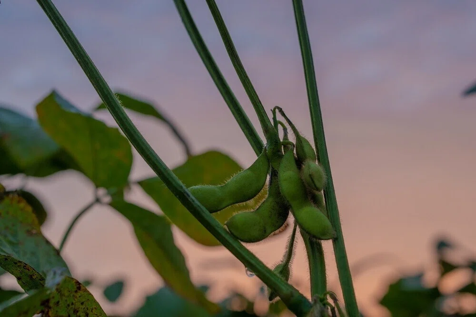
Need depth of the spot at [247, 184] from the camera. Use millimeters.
404mm.

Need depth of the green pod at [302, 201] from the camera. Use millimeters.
388mm.

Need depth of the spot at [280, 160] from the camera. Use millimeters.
400mm.

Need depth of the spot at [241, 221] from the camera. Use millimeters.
377mm.

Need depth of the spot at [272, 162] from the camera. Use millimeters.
400mm.

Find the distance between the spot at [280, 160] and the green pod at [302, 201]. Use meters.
0.025m.

